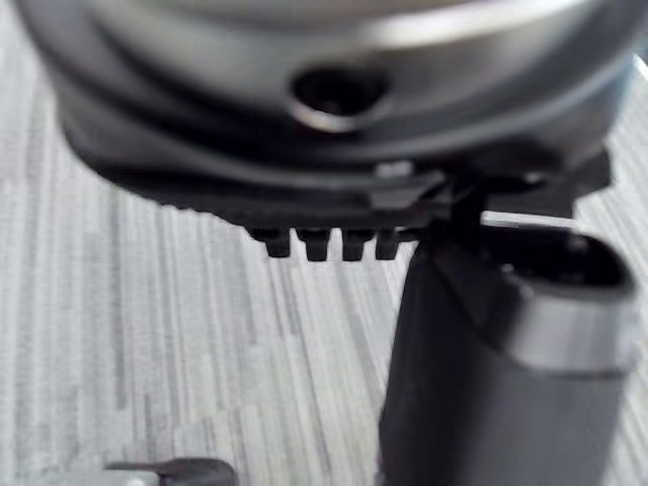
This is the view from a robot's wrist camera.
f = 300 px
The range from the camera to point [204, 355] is 546 mm.
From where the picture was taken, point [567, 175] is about 46 mm away.
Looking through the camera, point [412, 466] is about 62 mm away.
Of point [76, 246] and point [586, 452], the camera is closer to point [586, 452].
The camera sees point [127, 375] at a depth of 493 mm.
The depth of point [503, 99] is 42 mm.
